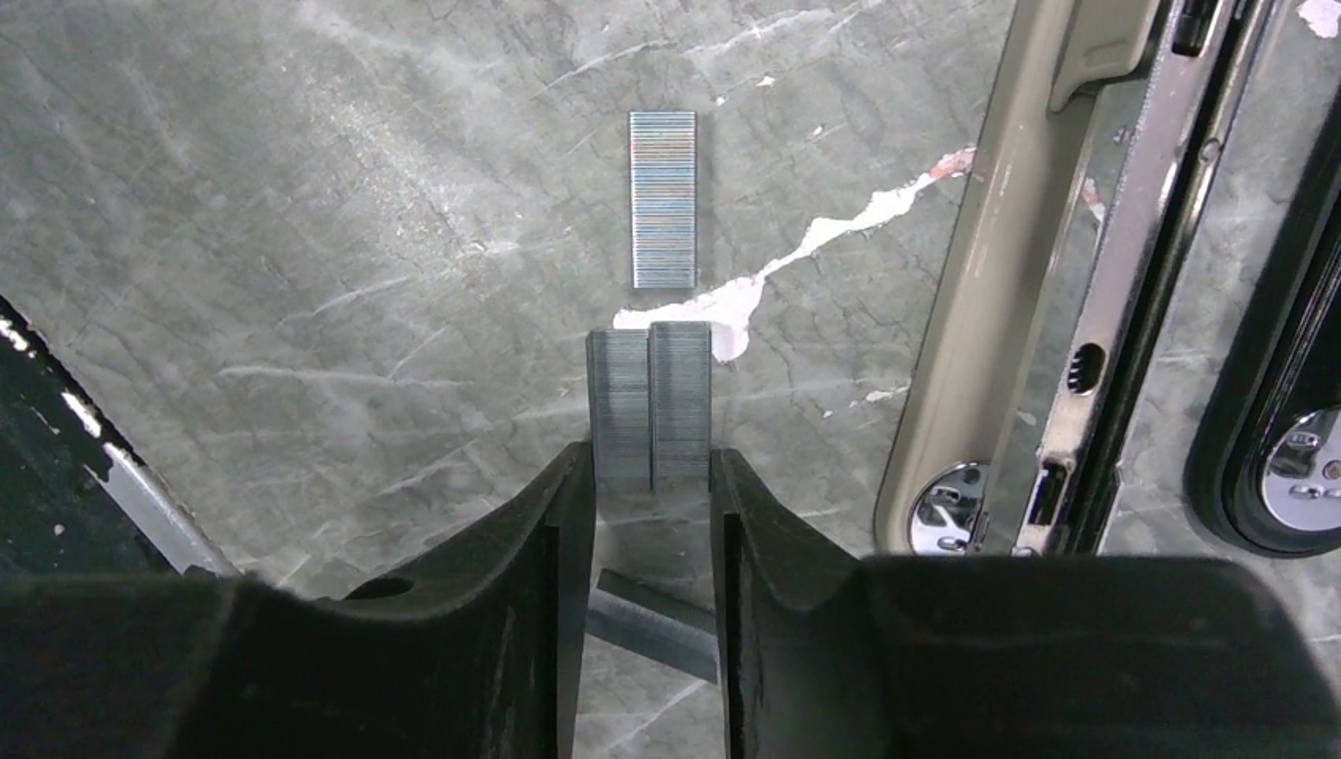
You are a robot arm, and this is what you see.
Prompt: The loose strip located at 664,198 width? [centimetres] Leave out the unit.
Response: 1.2

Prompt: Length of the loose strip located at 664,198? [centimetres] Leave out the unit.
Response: 3.2

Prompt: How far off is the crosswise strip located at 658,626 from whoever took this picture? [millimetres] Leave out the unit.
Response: 158

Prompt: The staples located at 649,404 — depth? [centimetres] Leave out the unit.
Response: 14.8

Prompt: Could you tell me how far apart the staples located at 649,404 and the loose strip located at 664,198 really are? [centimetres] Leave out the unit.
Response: 4.4

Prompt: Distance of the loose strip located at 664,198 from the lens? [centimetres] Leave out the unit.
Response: 13.0

